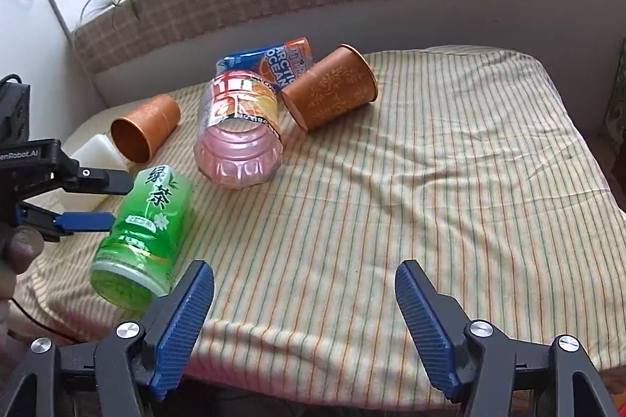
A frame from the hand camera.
To slide the orange patterned cup at x=335, y=85 toward the red-orange cup at x=142, y=131, which way should I push it, left or right, from the camera's view? Left
Should I tell a person facing the camera to turn to their left from the orange patterned cup at x=335, y=85 to find the red-orange cup at x=142, y=131? No
